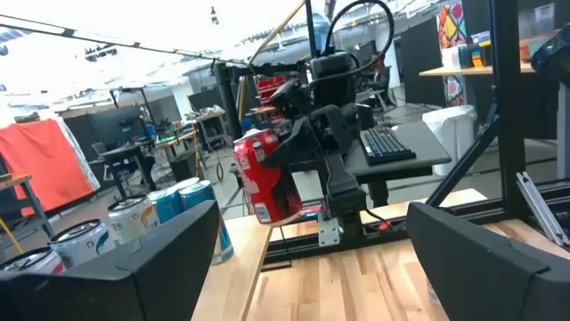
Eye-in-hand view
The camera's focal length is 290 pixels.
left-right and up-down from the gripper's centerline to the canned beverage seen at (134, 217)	left: 22 cm, down: 15 cm
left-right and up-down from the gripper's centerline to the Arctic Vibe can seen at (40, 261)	left: 25 cm, down: 13 cm
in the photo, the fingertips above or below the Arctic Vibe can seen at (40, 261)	above
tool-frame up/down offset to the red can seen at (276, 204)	down: 12 cm
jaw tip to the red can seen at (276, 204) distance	27 cm
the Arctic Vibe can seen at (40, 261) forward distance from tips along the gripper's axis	13 cm
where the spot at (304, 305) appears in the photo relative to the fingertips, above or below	below
